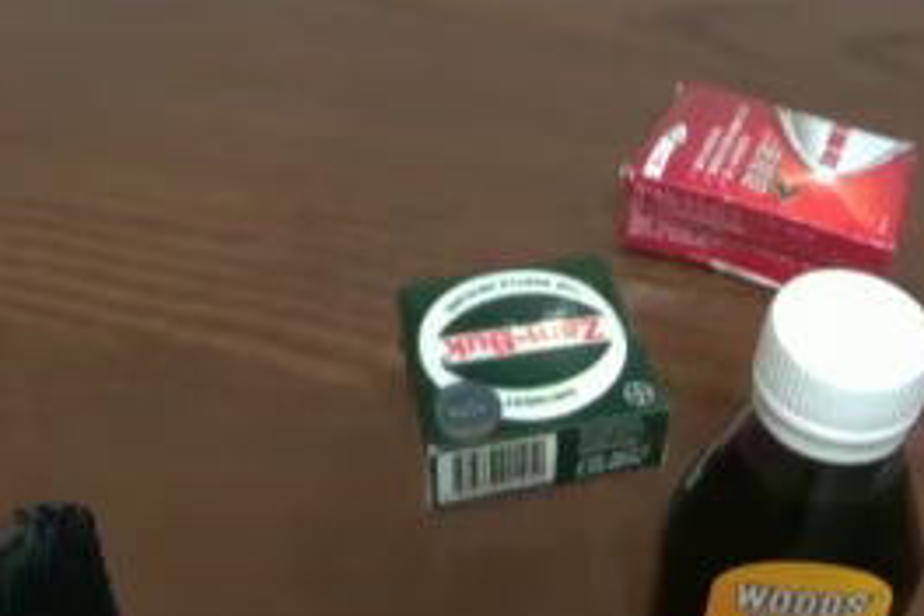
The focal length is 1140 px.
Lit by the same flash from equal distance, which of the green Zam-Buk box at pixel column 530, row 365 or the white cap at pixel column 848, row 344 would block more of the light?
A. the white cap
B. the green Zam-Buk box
B. the green Zam-Buk box
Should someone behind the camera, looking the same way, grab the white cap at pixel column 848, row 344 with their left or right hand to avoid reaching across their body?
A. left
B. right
B. right
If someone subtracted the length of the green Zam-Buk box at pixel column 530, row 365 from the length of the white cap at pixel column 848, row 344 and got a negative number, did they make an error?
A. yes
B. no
B. no
